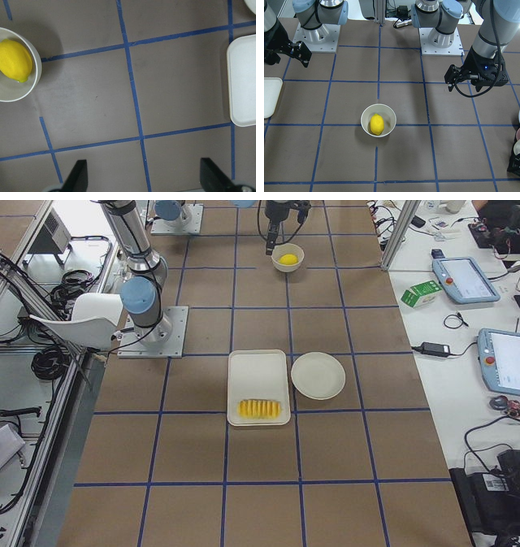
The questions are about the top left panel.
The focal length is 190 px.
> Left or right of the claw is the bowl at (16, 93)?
Left
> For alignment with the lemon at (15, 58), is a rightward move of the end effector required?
No
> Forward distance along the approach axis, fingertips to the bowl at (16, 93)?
Approx. 27.0 cm
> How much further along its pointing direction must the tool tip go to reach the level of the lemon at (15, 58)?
Approx. 23.5 cm
